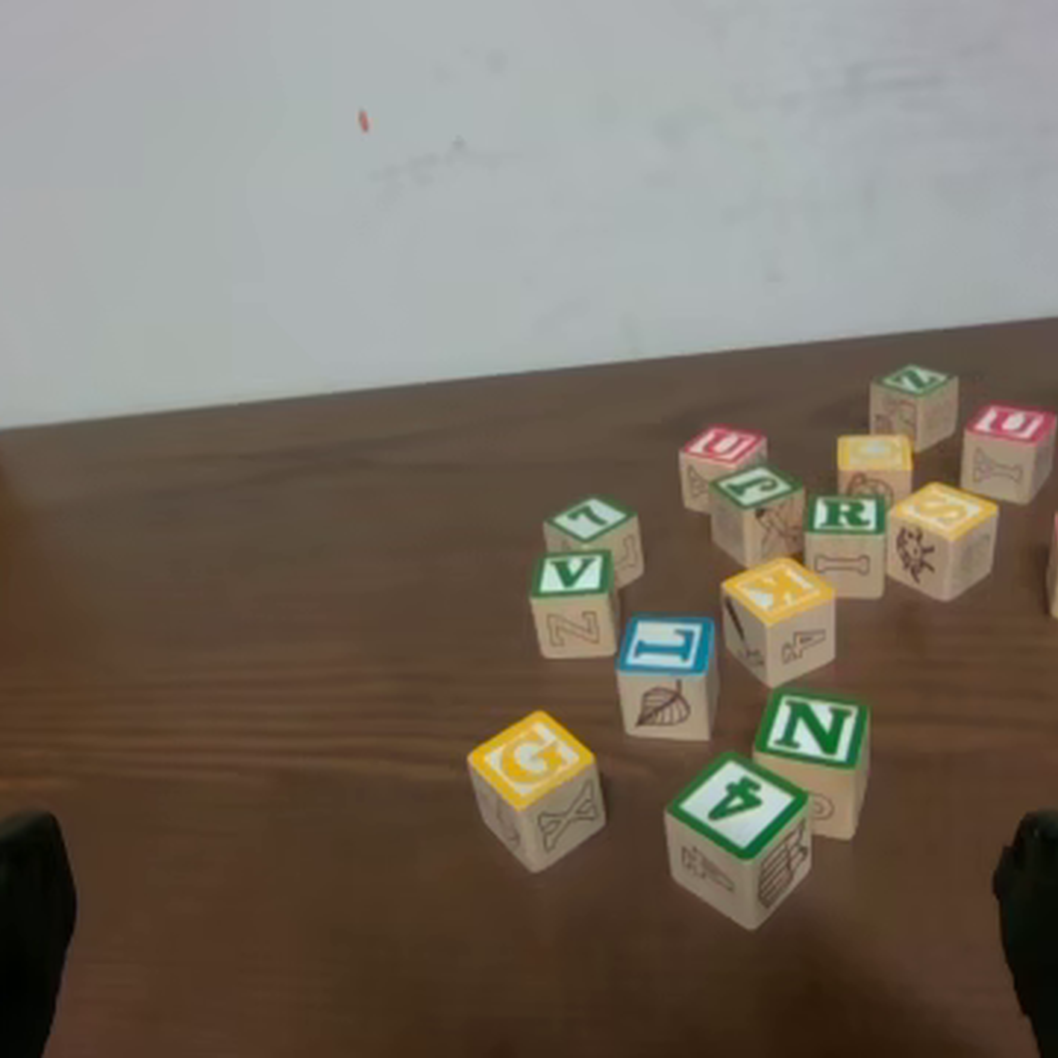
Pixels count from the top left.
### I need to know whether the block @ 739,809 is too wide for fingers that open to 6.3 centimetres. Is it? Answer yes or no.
No

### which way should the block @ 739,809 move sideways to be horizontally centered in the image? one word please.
left

